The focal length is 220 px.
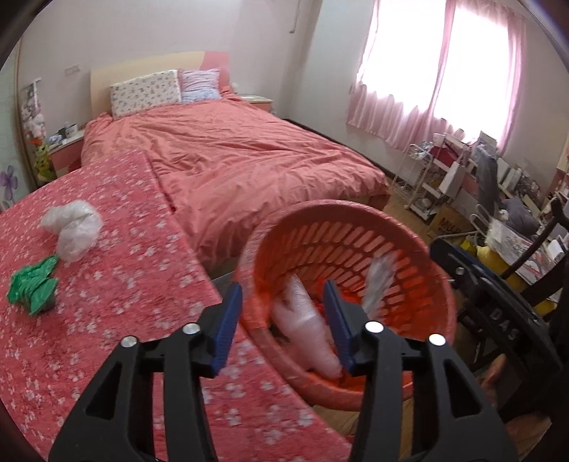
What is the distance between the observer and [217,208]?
24.45 inches

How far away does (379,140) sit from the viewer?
2.13 metres

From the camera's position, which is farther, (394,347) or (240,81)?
(240,81)

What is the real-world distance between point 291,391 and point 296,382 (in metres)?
0.01

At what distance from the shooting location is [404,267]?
1.013 feet

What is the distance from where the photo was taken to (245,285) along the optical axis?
0.647 feet

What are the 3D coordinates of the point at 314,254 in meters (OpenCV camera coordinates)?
(0.053, 0.037, 0.371)

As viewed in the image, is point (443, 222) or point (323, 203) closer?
point (323, 203)

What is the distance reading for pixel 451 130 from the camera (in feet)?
4.70

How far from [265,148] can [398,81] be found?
5.847ft

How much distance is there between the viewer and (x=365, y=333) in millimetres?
71

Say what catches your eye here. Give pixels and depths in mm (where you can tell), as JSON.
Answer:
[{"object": "white plastic wad", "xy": [72, 227]}, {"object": "orange slotted basket", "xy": [355, 211], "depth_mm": 322}, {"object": "clear bubble wrap", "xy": [306, 333]}, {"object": "bed", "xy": [231, 160], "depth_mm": 883}, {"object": "floral-clothed table", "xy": [116, 320], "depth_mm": 133}, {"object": "crumpled green bag", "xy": [31, 288]}]

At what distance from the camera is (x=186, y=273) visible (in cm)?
18.3

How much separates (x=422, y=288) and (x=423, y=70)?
2.28 metres

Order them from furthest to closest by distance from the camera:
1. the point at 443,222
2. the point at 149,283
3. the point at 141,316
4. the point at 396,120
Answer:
1. the point at 396,120
2. the point at 443,222
3. the point at 149,283
4. the point at 141,316

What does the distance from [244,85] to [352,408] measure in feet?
9.56

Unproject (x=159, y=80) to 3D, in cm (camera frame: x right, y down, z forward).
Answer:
(-111.6, -137.5, 139.7)

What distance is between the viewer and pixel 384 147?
2.12m
